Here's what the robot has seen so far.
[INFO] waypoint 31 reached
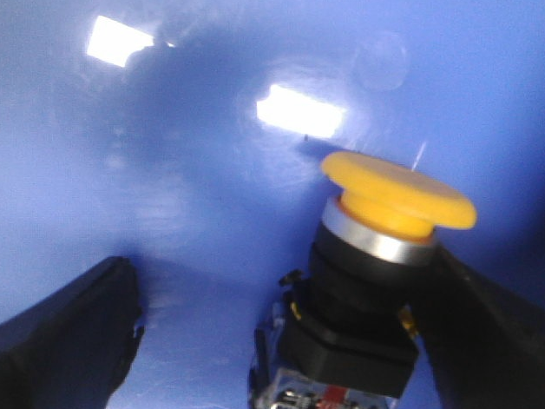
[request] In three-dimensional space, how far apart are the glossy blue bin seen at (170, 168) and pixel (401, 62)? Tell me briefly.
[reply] That's roughly 7.0 cm.
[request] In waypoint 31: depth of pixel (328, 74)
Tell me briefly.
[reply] 11.4 cm from the camera.
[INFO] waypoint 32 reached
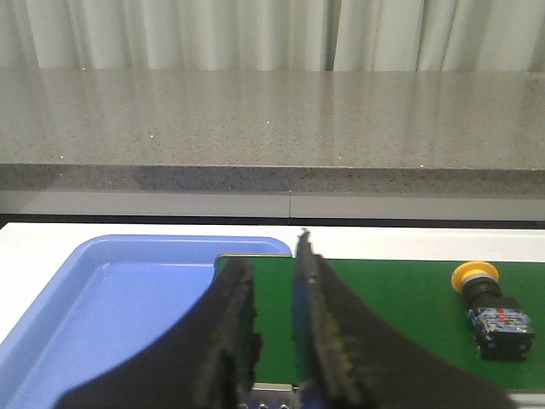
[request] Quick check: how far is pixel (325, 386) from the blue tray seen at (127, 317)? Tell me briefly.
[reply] Just about 43.0 cm.
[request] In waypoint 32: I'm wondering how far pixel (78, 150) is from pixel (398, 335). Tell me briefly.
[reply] I'd say 64.0 cm.
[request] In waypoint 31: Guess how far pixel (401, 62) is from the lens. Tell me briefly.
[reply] Roughly 11.6 cm.
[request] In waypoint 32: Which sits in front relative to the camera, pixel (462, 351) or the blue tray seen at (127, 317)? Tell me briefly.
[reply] Pixel (462, 351).
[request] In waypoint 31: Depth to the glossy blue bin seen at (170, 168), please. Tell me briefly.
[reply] Somewhere near 11.7 cm.
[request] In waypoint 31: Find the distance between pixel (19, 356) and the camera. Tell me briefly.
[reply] Pixel (19, 356) sits about 7.1 cm away.
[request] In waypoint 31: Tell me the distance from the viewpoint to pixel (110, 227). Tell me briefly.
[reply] Estimated at 11.9 cm.
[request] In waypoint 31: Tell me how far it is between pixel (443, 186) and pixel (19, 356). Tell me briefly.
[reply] Roughly 9.9 cm in a straight line.
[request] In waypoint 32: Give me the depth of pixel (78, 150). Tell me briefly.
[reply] I'd say 62.7 cm.
